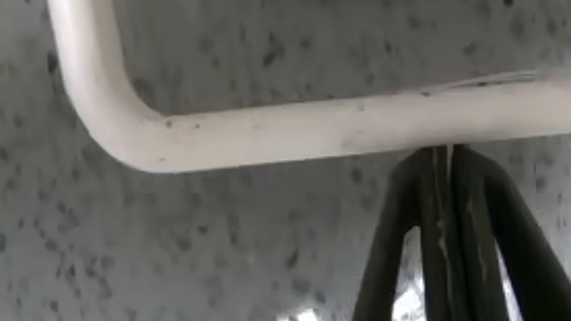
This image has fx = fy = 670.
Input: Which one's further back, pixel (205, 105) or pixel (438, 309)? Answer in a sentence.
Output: Between pixel (205, 105) and pixel (438, 309), the more distant from the lens is pixel (205, 105).
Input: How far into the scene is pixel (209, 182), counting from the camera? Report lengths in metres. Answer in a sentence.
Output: The distance between the lens and pixel (209, 182) is 0.160 metres.
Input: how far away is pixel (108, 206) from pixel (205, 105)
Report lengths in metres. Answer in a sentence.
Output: The distance separating pixel (205, 105) and pixel (108, 206) is roughly 0.033 metres.
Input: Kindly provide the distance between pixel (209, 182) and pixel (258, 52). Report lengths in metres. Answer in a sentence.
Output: The distance of pixel (209, 182) from pixel (258, 52) is about 0.032 metres.
